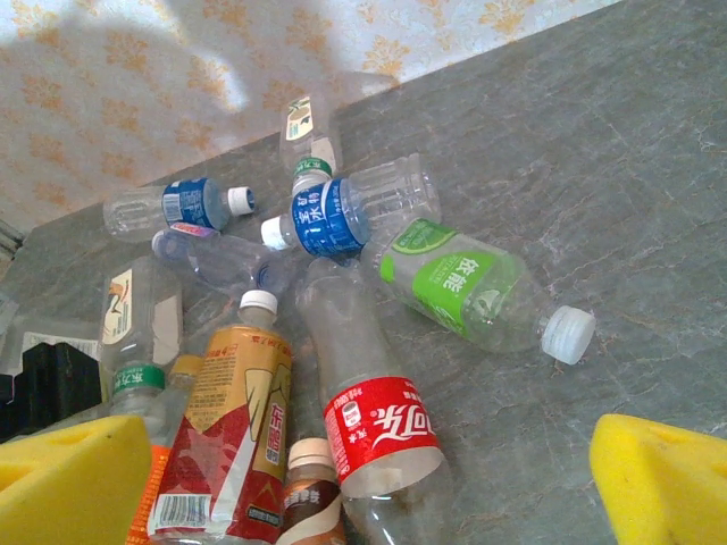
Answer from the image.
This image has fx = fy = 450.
Estimate where the red label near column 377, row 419 is relative to the camera in 3D, returning x, y, z in inches with axes x right, y down, z forward.
(0.2, 3.3, 9.7)
